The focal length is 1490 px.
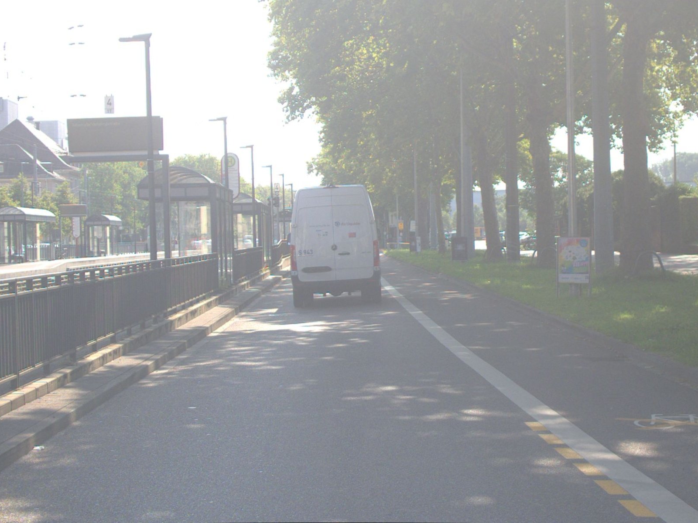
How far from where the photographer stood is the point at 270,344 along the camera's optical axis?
2170 centimetres

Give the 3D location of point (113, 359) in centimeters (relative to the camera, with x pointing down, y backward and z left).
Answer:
(110, -1679, 265)

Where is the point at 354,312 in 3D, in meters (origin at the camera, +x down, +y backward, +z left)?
(1.01, -29.70, -0.10)

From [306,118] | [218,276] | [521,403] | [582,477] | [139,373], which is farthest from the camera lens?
[306,118]

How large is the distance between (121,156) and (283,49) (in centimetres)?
3519

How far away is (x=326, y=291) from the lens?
32.9m

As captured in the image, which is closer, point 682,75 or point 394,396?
point 394,396

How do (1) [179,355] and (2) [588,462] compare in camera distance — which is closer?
(2) [588,462]

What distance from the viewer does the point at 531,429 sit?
38.1ft

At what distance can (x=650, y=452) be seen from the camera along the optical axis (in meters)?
10.6

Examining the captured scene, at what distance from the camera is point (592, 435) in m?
11.5

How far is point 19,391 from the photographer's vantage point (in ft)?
42.4

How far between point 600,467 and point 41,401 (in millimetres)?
5201

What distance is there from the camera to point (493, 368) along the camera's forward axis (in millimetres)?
16922

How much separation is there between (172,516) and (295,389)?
6.83 m

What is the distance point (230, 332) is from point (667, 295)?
842cm

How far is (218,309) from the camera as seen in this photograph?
30116 mm

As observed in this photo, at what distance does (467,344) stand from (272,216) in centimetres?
3532

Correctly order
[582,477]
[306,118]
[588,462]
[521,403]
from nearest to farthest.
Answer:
[582,477], [588,462], [521,403], [306,118]

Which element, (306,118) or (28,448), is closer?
(28,448)

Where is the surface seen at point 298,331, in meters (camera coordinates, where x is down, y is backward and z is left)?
(1.16, -24.84, 0.84)

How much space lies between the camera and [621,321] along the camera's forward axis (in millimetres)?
22343

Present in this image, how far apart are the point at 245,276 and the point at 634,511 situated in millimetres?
32146
